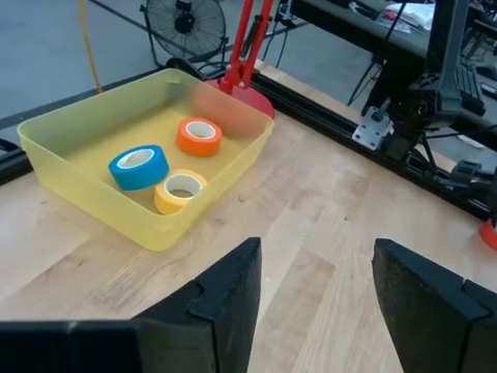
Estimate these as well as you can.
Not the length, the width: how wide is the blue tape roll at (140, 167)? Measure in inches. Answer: It measures about 2.3 in.
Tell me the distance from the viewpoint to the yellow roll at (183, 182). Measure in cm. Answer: It's about 40.3 cm away.
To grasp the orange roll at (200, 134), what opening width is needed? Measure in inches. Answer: About 2.3 in.
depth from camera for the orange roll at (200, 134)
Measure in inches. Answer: 19.4 in from the camera.
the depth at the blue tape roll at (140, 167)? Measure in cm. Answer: Looks like 36.5 cm.
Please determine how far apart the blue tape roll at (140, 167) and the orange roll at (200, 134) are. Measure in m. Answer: approx 0.144 m
